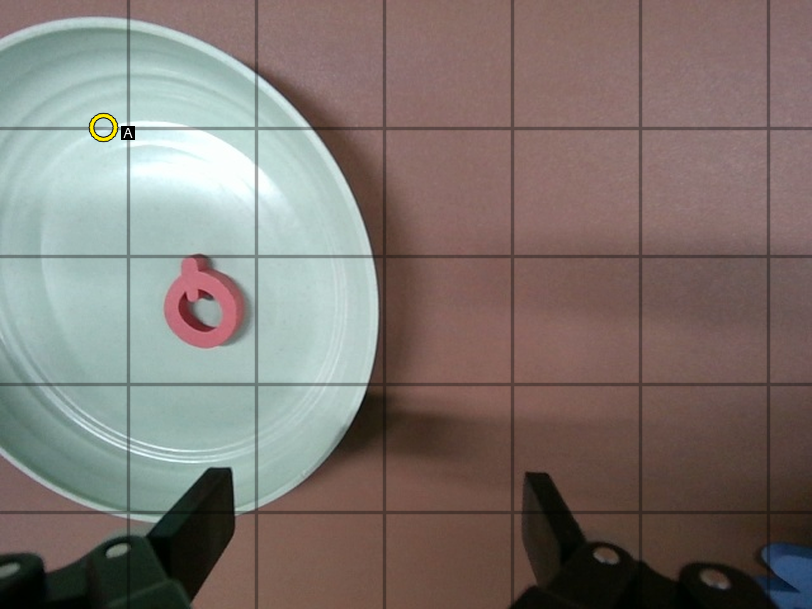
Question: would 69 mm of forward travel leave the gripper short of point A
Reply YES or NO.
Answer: NO

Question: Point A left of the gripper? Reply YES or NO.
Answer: YES

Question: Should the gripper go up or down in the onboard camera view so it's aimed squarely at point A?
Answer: up

